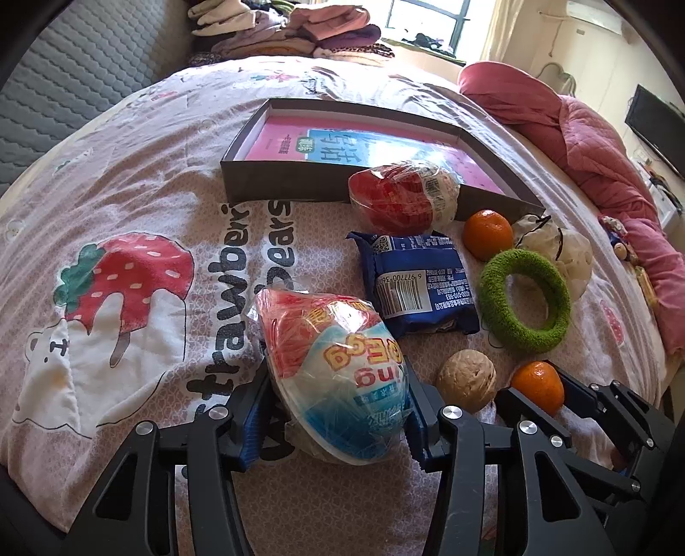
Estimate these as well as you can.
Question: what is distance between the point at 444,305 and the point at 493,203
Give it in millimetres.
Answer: 136 millimetres

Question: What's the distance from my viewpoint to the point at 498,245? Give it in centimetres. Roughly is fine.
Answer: 17 centimetres

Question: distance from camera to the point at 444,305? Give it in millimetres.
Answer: 129 millimetres

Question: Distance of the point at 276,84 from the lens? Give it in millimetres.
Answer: 420 millimetres

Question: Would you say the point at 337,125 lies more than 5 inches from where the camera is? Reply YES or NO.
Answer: YES

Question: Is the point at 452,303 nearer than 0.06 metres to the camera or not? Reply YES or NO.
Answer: NO

